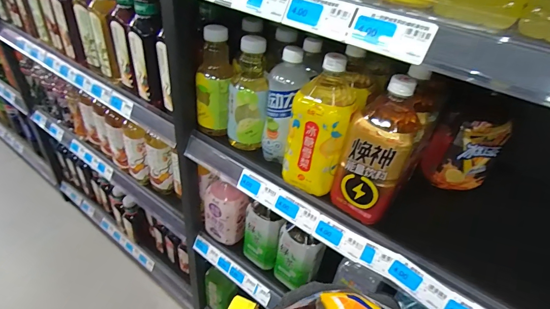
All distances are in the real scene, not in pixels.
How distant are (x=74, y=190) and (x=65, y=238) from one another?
0.204 meters

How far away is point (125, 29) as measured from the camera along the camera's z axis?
0.615 metres

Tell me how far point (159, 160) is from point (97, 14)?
0.351 metres

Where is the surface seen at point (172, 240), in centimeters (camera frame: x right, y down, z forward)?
(-34.4, 28.8, 106.6)

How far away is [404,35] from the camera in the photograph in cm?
30.8

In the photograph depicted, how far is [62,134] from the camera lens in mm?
1096

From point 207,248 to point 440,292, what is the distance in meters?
0.540

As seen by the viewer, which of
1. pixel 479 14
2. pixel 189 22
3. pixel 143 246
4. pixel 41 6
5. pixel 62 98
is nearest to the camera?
pixel 479 14

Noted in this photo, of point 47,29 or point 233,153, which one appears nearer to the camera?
point 233,153

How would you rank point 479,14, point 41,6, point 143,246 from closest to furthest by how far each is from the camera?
1. point 479,14
2. point 41,6
3. point 143,246

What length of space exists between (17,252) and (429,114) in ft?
5.032

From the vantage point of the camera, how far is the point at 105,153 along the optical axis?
0.967 metres

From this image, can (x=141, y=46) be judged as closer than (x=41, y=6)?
Yes

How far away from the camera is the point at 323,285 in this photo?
0.253 metres

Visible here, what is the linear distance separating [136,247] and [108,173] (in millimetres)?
340

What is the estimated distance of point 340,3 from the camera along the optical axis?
338 mm

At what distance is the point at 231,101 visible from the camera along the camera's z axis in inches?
22.09

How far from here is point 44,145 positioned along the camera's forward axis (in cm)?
132.4

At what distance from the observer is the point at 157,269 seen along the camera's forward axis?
1132 mm

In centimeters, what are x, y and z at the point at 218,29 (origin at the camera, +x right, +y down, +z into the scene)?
(-9.6, -21.0, 53.7)

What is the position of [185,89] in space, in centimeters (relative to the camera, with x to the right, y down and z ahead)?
(-16.1, -11.8, 57.4)

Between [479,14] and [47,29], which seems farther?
[47,29]

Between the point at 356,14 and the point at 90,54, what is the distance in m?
0.689
